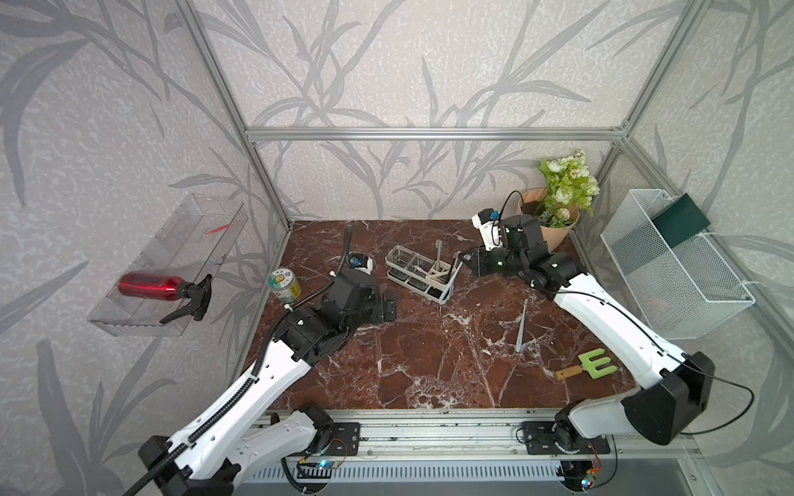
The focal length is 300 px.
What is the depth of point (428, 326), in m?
0.949
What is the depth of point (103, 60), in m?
0.551
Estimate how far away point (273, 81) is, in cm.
85.7
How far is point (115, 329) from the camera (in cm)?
55.3
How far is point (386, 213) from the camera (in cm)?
124.7
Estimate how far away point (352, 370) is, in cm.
86.3
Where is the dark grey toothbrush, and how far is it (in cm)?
(438, 242), 91.8 cm
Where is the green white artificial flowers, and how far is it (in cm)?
(571, 190), 93.5 cm
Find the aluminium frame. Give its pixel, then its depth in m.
(631, 153), 0.949 m
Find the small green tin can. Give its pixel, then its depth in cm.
(283, 283), 95.0 cm
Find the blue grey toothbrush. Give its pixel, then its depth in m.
(519, 342), 0.907 m
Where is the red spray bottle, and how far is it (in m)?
(150, 286), 0.555 m
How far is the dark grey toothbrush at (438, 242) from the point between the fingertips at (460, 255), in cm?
16.2
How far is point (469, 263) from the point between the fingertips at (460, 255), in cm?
4.7
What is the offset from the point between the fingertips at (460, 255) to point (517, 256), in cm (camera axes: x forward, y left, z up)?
-14.8, -9.4, 0.1
